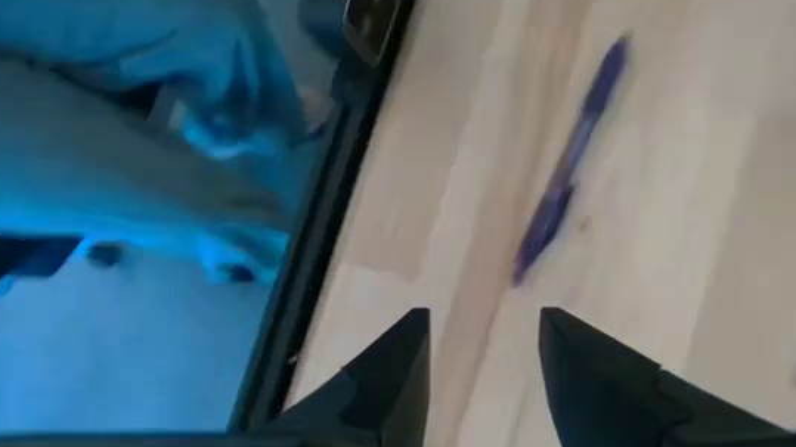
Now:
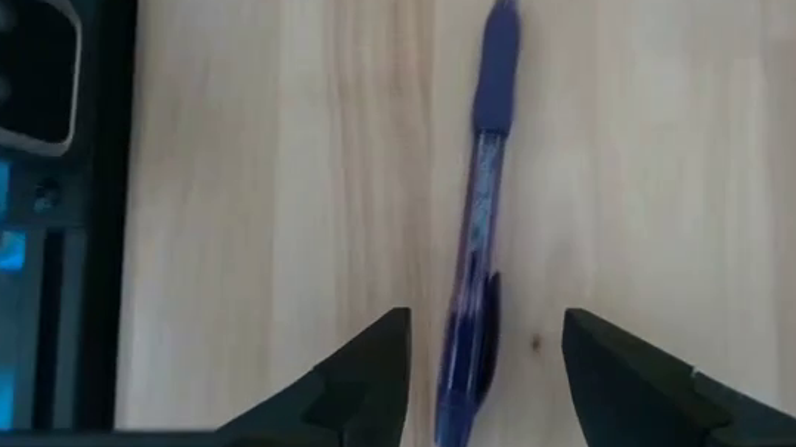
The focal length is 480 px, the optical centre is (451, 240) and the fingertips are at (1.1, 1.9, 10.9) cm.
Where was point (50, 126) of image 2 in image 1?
[376, 48]
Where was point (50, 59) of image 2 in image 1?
[387, 14]
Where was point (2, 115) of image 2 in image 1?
[366, 38]
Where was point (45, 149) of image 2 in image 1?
[370, 60]
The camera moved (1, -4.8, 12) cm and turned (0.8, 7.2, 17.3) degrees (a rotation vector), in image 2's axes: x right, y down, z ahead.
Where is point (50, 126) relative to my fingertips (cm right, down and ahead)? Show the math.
Same point in image 1: (376, 48)
Lens distortion: small
Without the rotation = (376, 48) rotated by (-0.8, -7.2, -17.3) degrees = (259, 90)
Disparity in x = 259 - 50 = 209 px
Pixels from centre = 259 - 451 = -192 px
Depth = (focal length × move right - pixels from centre × move ahead) / disparity = (480 × 1 - (-192) × 12) / 209 = (480 - (-2304)) / 209 = 2784 / 209 = 13.3 cm
Right of the camera ≈ -11.3 cm
Down from the camera ≈ -3.2 cm
Offset = (right, down, depth) - fingertips = (-11.3, -3.2, 13.3) - (1.1, 1.9, 10.9) = (-12.4, -5.1, 2.4) cm
Would closing now pinch that exact spot? no
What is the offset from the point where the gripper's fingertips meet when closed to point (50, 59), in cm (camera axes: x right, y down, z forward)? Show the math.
Same point in image 1: (387, 14)
Lens distortion: small
Without the rotation = (387, 14) rotated by (-0.8, -7.2, -17.3) degrees = (260, 54)
Disparity in x = 260 - 50 = 210 px
Pixels from centre = 260 - 451 = -191 px
Depth = (focal length × move right - pixels from centre × move ahead) / disparity = (480 × 1 - (-191) × 12) / 210 = (480 - (-2292)) / 210 = 2772 / 210 = 13.2 cm
Right of the camera ≈ -11.2 cm
Down from the camera ≈ -5.1 cm
Offset = (right, down, depth) - fingertips = (-11.2, -5.1, 13.2) - (1.1, 1.9, 10.9) = (-12.3, -7.0, 2.3) cm
Would closing now pinch that exact spot? no
